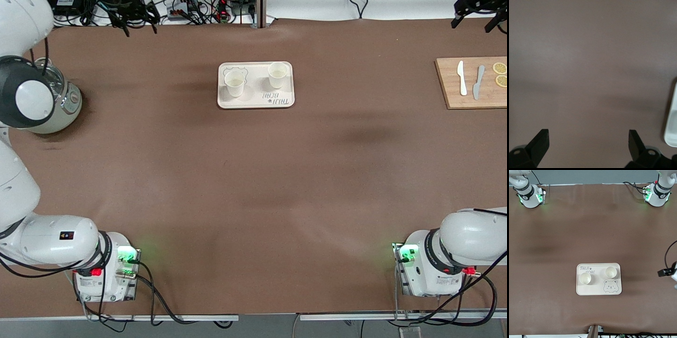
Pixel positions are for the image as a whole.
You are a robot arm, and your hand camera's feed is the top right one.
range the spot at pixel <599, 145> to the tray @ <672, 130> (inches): 9.1
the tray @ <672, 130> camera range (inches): 16.0
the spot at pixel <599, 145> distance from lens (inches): 17.0
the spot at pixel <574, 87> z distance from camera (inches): 16.1
